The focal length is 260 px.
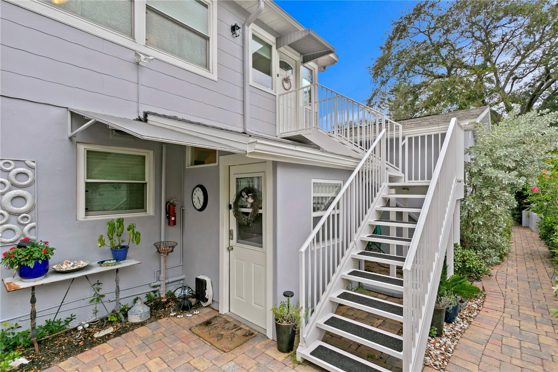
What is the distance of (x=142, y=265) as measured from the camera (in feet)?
13.6

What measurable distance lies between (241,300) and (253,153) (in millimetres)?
2317

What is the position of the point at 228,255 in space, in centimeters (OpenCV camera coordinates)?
(-80, 111, 412)

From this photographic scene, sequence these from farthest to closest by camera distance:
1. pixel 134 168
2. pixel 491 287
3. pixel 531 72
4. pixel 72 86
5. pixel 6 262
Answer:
1. pixel 531 72
2. pixel 491 287
3. pixel 134 168
4. pixel 72 86
5. pixel 6 262

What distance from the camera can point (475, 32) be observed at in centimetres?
1327

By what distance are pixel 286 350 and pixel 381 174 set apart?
3.16 m

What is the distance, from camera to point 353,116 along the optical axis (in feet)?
18.0

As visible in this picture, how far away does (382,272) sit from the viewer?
5.40m

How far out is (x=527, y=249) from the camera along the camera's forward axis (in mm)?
7707

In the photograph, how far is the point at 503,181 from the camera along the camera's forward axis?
5.39 metres

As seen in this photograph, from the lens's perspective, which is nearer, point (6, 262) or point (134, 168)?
point (6, 262)

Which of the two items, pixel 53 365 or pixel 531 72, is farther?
pixel 531 72

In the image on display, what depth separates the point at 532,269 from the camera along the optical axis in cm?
588

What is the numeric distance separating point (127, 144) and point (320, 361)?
12.6ft

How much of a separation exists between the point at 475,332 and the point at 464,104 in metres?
13.0

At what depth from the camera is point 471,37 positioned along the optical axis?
13438 mm

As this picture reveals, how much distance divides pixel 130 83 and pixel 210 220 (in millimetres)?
2319

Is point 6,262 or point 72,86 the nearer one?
point 6,262

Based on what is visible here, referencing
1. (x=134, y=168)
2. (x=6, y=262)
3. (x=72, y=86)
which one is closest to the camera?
(x=6, y=262)

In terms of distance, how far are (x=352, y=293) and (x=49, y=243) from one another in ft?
12.6

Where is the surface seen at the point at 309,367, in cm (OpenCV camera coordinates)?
(34, 198, 284)

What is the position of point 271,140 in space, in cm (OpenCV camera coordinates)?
(-15, -94, 533)

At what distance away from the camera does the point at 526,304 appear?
4246 millimetres
